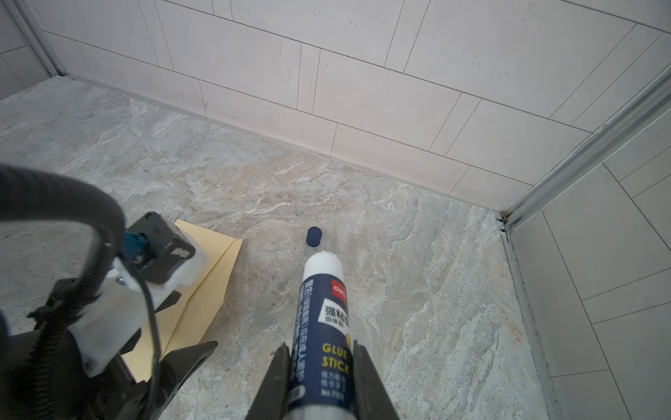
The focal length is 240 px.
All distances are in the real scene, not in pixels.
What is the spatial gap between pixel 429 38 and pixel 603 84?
0.277 metres

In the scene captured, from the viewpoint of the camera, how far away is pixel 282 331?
0.334 metres

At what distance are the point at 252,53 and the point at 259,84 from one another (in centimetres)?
5.4

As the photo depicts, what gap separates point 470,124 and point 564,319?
1.197 ft

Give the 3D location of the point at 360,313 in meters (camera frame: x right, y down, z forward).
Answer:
(0.058, 0.127, 0.367)

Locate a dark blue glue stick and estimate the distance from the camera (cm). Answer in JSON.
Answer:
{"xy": [323, 312], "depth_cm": 10.0}

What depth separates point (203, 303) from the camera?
1.109 ft

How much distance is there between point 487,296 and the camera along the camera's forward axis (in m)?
0.421

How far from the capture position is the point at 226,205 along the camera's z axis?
0.441m

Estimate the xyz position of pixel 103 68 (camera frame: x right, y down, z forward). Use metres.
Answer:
(-0.543, -0.368, 0.583)

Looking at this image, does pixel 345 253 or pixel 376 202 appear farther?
pixel 376 202

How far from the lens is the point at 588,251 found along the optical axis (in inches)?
15.71

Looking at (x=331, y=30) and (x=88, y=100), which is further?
(x=88, y=100)

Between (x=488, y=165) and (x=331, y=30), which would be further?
(x=488, y=165)

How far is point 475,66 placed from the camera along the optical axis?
401 mm

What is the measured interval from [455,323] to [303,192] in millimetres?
351

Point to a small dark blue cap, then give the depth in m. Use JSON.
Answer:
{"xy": [314, 237], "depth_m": 0.404}

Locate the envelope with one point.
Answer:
(214, 261)

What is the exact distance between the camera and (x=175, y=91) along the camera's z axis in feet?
1.903

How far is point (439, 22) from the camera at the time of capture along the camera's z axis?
1.232 ft
